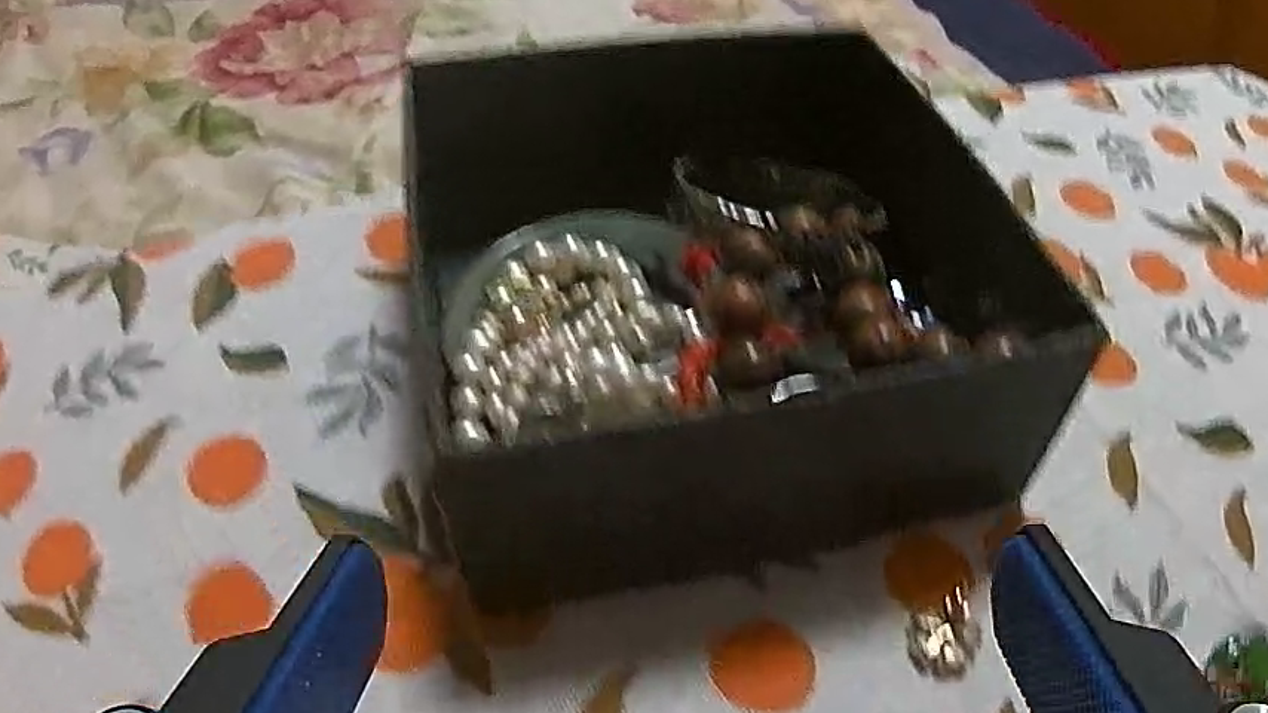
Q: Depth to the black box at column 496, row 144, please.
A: 23.9 centimetres.
